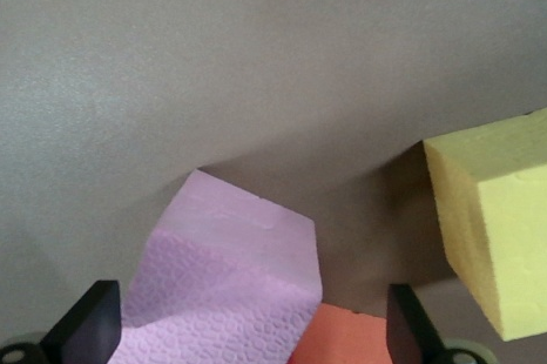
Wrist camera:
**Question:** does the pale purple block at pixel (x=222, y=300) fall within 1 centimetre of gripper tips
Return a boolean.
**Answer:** false

